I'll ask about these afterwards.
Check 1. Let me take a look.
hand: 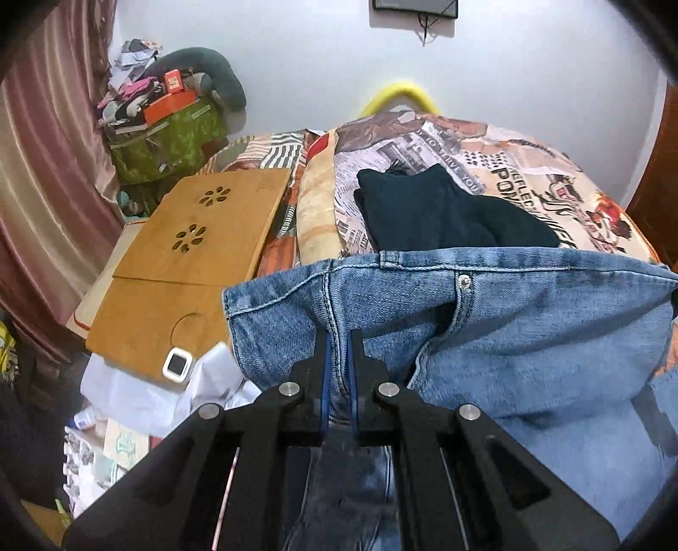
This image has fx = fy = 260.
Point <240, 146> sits 29.5 inches from the camera.
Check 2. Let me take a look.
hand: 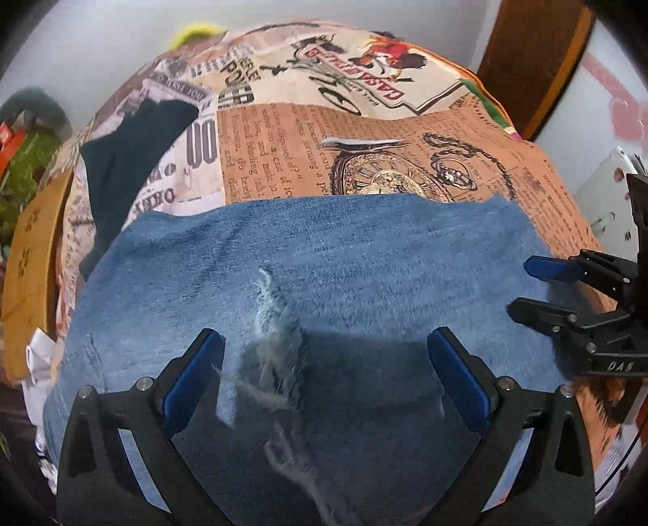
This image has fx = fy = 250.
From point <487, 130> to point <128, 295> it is 18.4 inches.
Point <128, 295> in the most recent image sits 5.0 inches from the camera.
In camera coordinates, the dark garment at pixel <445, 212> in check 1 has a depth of 14.8 inches.
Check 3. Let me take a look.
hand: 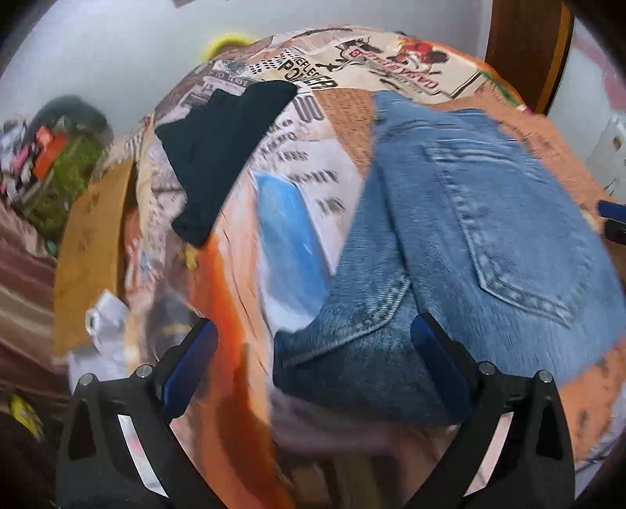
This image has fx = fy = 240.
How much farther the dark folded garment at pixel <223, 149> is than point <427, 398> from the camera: 8.8 inches.
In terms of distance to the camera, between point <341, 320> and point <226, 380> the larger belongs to point <226, 380>.
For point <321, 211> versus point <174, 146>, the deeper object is point <174, 146>.
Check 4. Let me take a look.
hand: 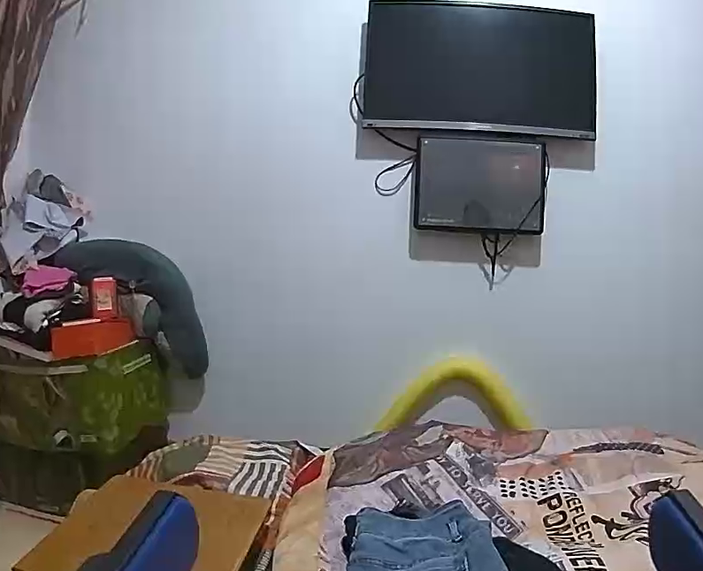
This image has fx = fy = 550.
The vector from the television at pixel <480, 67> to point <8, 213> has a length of 66.5 inches.
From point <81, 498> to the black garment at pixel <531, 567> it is 30.9 inches.
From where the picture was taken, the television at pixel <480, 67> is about 61.7 inches away.
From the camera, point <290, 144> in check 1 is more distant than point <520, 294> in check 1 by 23.5 inches.
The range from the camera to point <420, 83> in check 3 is 14.3 inches.
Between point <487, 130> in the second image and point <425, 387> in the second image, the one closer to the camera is point <425, 387> in the second image.
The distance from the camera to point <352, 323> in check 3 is 4.6 inches.
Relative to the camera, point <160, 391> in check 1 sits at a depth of 13.0 inches.
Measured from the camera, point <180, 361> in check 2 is 3.0 inches away.
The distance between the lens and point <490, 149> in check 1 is 19.6 inches.
